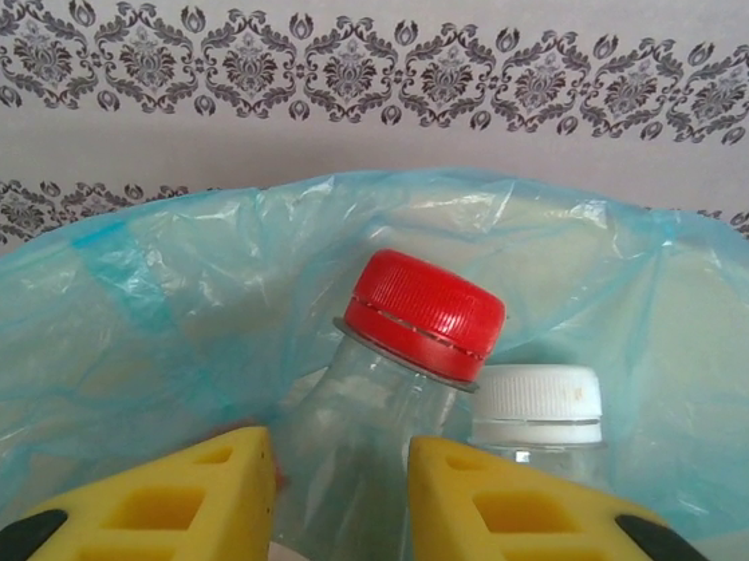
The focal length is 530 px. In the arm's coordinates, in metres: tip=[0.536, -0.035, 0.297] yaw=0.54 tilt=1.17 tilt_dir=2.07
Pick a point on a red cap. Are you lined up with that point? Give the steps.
Red cap: at (425, 316)
Going straight down, the gripper lands at: (334, 481)
Gap right in the picture ≈ 0.013 m
Gap up in the picture ≈ 0.021 m
Picture right, in the arm's axes = (cos(yaw), sin(yaw)) = (cos(0.54), sin(0.54)) = (0.858, 0.514)
Picture up, in the arm's axes = (-sin(yaw), cos(yaw)) = (-0.514, 0.858)
Move = gap right · picture right + gap up · picture up = 0.013 · (0.858, 0.514) + 0.021 · (-0.514, 0.858) = (0.000, 0.025) m
New position = tip + move = (0.536, -0.035) + (0.000, 0.025) = (0.536, -0.010) m
Distance to move = √(0.000² + 0.025²) = 0.025 m
Lined up (within 0.02 m)? 0.025 ≥ 0.02, so no
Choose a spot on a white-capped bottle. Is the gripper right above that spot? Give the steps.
White-capped bottle: at (536, 405)
Going straight down, the gripper lands at: (334, 481)
Gap right in the picture ≈ 0.045 m
Gap up in the picture ≈ 0.019 m
Picture right, in the arm's axes = (cos(yaw), sin(yaw)) = (cos(0.54), sin(0.54)) = (0.858, 0.514)
Picture up, in the arm's axes = (-sin(yaw), cos(yaw)) = (-0.514, 0.858)
Move = gap right · picture right + gap up · picture up = 0.045 · (0.858, 0.514) + 0.019 · (-0.514, 0.858) = (0.029, 0.039) m
New position = tip + move = (0.536, -0.035) + (0.029, 0.039) = (0.565, 0.004) m
Distance to move = √(0.029² + 0.039²) = 0.049 m
Lined up (within 0.02 m)? 0.049 ≥ 0.02, so no
